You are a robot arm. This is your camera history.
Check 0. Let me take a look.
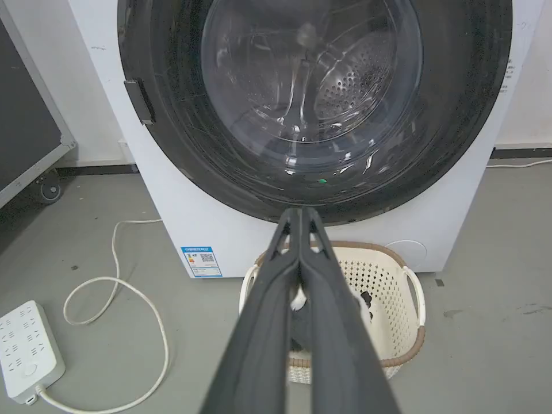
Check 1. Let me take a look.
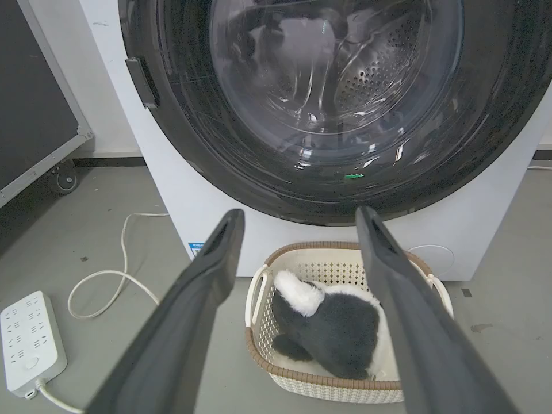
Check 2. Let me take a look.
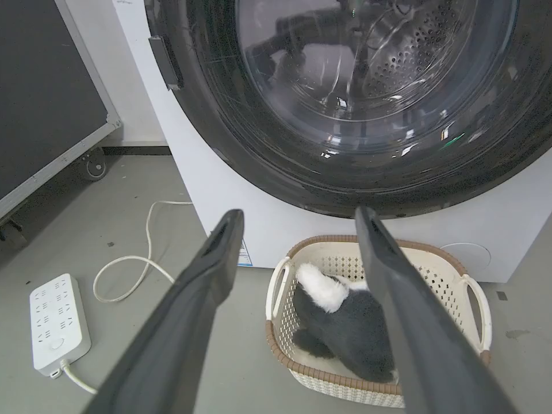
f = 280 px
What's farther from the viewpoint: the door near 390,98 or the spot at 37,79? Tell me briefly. Probably the spot at 37,79.
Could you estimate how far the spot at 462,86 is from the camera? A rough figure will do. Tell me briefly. It's 32 cm away.
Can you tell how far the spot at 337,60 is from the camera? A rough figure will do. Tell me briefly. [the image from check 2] Depth: 35 cm.
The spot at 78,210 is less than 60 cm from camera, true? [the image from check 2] No.
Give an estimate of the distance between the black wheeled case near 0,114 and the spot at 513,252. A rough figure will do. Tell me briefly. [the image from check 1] Around 144 cm.
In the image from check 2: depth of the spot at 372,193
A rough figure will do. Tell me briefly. The depth is 38 cm.
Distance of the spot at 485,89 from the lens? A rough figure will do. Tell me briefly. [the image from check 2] About 30 cm from the camera.
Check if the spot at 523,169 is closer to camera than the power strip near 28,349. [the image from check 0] No.
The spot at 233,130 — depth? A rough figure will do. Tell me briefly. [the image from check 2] It's about 38 cm away.
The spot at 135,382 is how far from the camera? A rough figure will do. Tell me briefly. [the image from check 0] 57 cm.
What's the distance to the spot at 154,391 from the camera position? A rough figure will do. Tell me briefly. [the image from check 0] About 55 cm from the camera.
